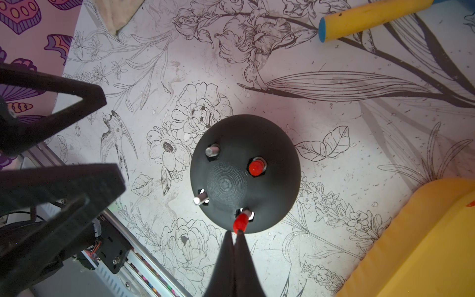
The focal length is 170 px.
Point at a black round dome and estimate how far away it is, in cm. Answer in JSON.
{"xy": [248, 137], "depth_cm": 14.2}
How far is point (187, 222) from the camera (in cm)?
28.8
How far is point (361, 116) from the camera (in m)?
0.20
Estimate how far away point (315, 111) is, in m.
0.22
